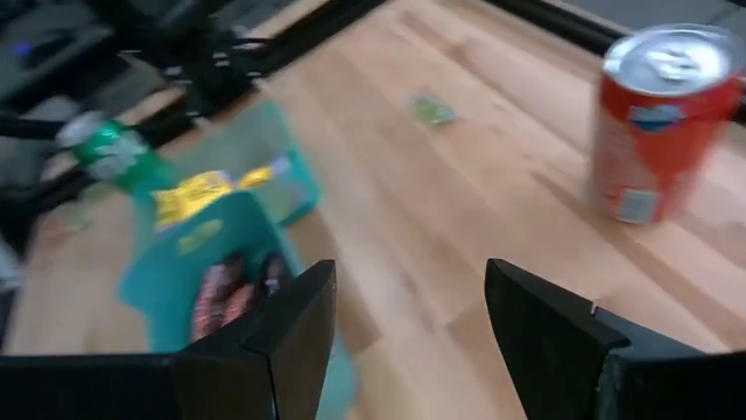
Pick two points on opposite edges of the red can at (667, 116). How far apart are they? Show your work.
True size ≈ 12.4 cm
Edge pixels: (656, 220), (677, 24)
Size in pixels = √((677 − 656)² + (220 − 24)²) = 197 px
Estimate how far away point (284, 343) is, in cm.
6.4
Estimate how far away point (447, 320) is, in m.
0.286
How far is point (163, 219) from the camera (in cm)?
40.5
